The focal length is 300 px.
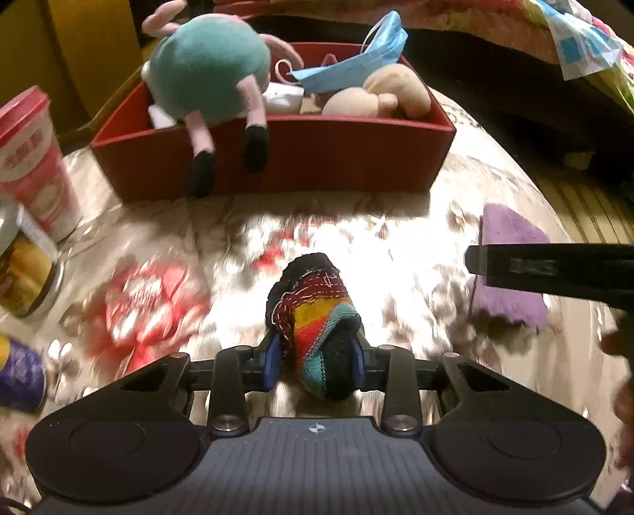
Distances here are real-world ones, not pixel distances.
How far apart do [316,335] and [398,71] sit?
214 mm

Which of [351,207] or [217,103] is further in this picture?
[351,207]

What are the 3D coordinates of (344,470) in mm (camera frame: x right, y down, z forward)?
(5, 40, 45)

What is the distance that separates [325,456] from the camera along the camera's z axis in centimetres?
5.0

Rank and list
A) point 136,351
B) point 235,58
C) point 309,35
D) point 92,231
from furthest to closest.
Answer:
point 309,35 → point 92,231 → point 136,351 → point 235,58

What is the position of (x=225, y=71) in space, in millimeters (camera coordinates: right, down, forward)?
(-49, -100, 131)

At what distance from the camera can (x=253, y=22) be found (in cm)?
35.5

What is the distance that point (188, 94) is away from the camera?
13.5 cm

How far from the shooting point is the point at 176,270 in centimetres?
19.2

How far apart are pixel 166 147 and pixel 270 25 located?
34.7 cm

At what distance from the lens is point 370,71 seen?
0.24 m

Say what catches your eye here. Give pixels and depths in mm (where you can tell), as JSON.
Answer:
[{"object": "striped sock", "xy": [317, 325], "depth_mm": 126}, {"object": "pink cup", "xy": [34, 166]}, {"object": "shiny table", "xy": [397, 246], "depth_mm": 211}, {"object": "red box", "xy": [317, 159], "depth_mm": 207}]

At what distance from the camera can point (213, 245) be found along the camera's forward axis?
0.671 ft

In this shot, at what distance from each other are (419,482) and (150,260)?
0.21 meters

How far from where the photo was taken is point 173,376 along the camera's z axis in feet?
0.25

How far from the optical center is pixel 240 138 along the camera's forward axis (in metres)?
0.19

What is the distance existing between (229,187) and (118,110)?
137 millimetres

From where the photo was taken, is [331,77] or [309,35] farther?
[309,35]
